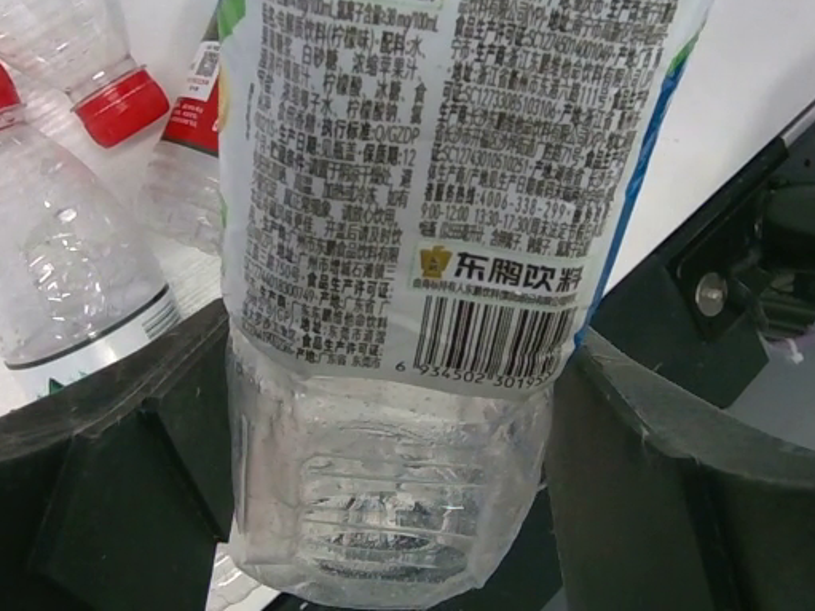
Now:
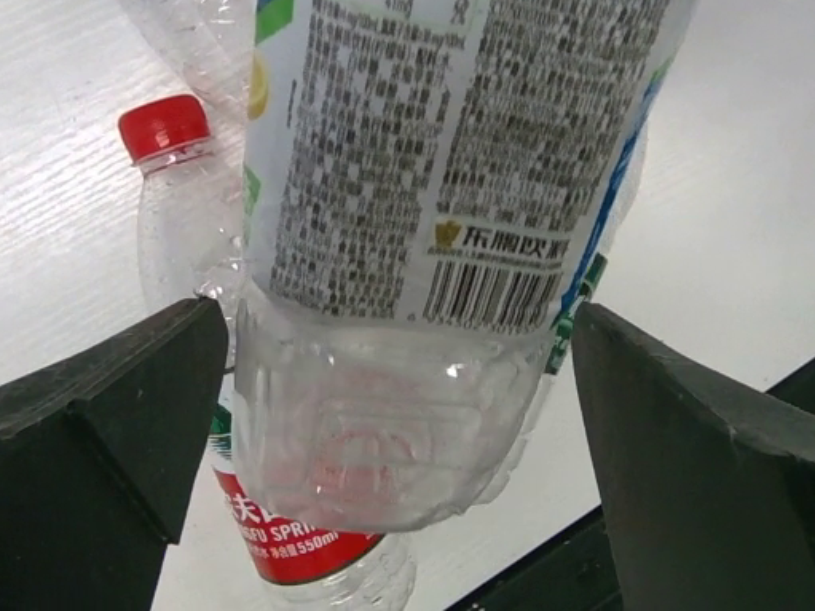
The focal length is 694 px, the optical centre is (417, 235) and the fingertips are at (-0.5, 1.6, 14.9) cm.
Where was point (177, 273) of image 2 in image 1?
[0, 254]
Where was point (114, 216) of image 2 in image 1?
out of view
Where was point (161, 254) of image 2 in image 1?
out of view
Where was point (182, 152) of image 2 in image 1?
out of view
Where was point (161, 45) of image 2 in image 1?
out of view
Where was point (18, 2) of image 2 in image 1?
out of view
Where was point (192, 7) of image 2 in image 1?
out of view
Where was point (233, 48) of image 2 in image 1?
[37, 7]
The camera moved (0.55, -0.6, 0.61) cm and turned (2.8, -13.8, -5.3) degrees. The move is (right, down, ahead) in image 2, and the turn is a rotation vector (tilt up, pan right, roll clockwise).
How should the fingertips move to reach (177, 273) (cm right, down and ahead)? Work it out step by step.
Same point in image 1: (0, 254)
Lens distortion: small, but the parallax is too slight for a reliable depth
Estimated depth ~ 26.2 cm
Right of the camera = (x - centre x) * depth / focal length = (177 - 417) * 26.2 / 694 = -9.1 cm
Down from the camera = (y - centre y) * depth / focal length = (273 - 235) * 26.2 / 694 = 1.4 cm
Offset = (right, down, depth) - fingertips = (-9.1, 1.4, 26.2) - (-0.5, 1.6, 14.9) = (-8.6, -0.2, 11.3) cm
Between the fingers? no
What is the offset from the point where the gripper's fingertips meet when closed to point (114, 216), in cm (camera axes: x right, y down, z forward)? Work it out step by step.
Same point in image 1: out of view, so can't triangulate
Estimated depth ~ 29.6 cm
Right of the camera = (x - centre x) * depth / focal length = (114 - 417) * 29.6 / 694 = -12.9 cm
Down from the camera = (y - centre y) * depth / focal length = (216 - 235) * 29.6 / 694 = -0.8 cm
Offset = (right, down, depth) - fingertips = (-12.9, -0.8, 29.6) - (-0.5, 1.6, 14.9) = (-12.4, -2.4, 14.7) cm
Between the fingers? no
